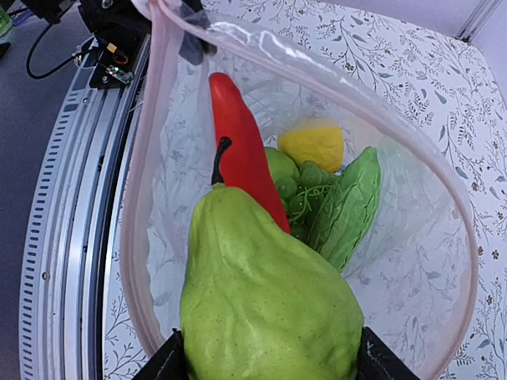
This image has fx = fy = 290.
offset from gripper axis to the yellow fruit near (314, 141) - 2 in right, 0 in up.
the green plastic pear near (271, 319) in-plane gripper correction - 0 in left, 1 in up.
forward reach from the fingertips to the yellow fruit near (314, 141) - 10 in.
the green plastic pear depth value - 3 in.
